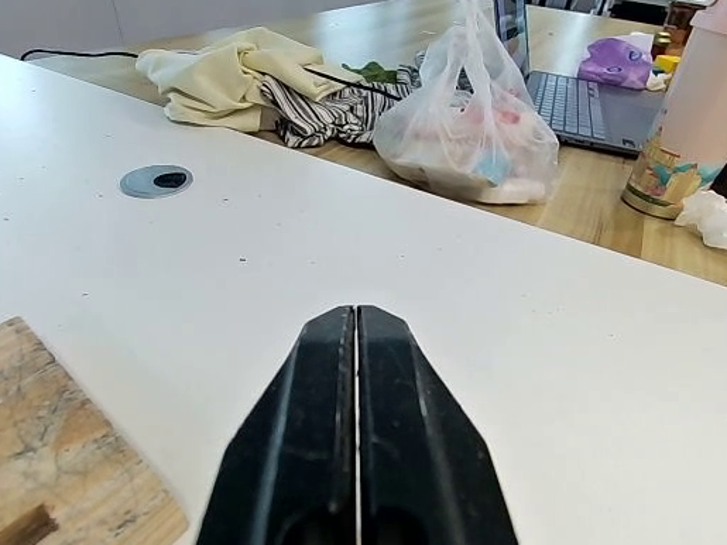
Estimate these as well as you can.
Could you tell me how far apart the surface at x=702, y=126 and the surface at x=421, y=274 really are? 29.6 cm.
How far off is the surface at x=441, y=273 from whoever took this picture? 32.0 cm.
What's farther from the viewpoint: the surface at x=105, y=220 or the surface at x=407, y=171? The surface at x=407, y=171.
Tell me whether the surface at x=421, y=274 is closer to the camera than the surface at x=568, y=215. Yes.
